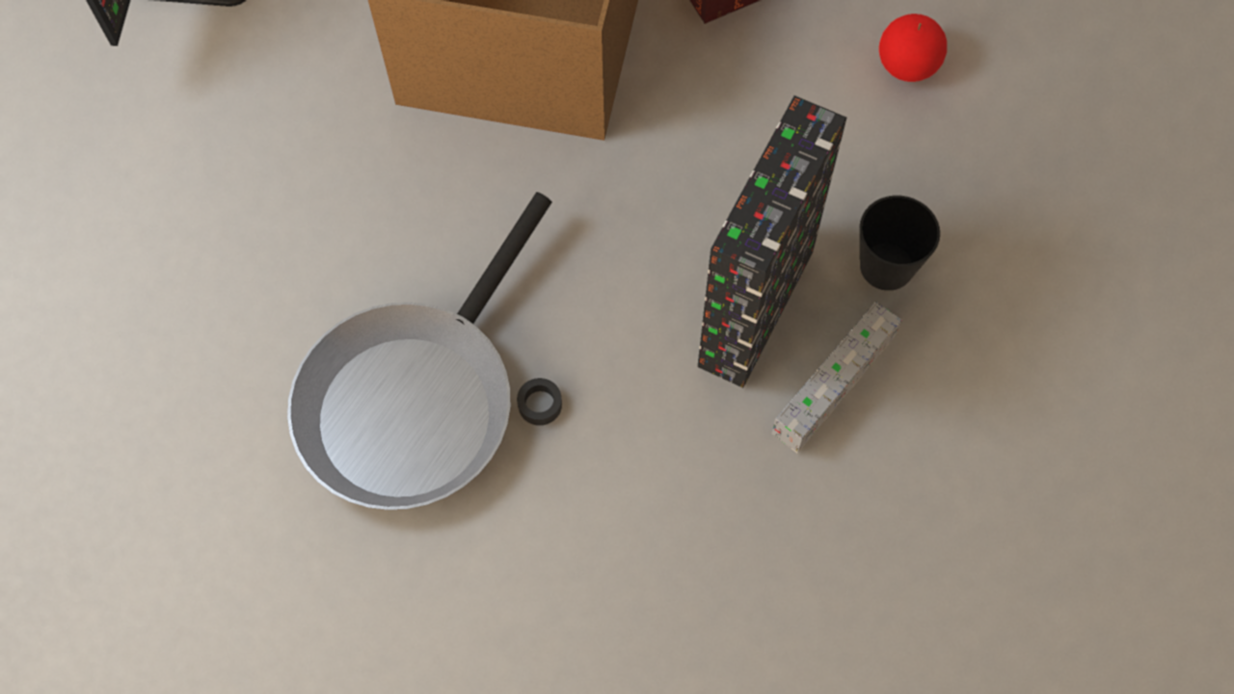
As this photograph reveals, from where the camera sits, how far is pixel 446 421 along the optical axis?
1.603 meters

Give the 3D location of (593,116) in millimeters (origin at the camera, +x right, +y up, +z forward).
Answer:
(-28, 270, 1705)

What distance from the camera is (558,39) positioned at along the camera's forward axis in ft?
5.176

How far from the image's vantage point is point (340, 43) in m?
1.809

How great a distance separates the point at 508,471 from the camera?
1.584 m

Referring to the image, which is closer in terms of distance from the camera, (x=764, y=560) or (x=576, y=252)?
(x=764, y=560)

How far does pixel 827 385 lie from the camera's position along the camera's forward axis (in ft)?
5.156

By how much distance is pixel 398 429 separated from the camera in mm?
1600

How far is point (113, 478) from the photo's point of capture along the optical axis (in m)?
1.584

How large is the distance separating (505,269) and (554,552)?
0.320 m

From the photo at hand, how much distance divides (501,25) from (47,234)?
597 millimetres

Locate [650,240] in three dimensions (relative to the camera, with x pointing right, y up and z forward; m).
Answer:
(0.039, 0.124, 1.696)

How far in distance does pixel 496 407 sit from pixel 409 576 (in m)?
0.205

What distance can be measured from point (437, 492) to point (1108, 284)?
2.612ft

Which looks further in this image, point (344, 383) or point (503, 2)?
point (503, 2)

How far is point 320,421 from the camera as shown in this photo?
1604mm
